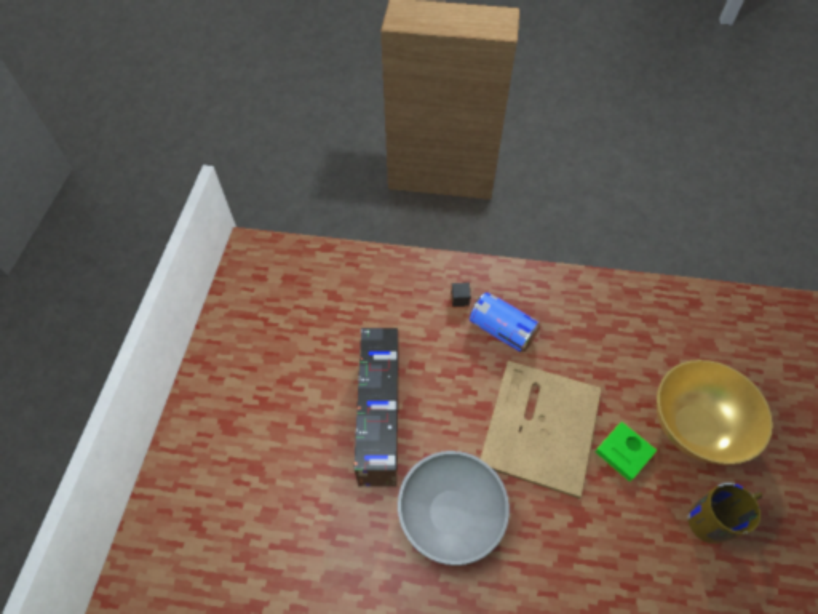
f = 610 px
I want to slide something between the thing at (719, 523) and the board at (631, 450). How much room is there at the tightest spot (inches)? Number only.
3.6
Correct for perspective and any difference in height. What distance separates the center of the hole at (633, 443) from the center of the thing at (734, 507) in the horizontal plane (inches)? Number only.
6.4
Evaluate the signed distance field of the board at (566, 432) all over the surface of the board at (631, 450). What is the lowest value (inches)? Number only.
0.4
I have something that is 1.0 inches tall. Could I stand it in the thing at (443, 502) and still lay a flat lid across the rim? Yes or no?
Yes.
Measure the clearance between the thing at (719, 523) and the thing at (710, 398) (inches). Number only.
1.5
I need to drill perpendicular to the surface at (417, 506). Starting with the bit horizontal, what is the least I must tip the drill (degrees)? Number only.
60
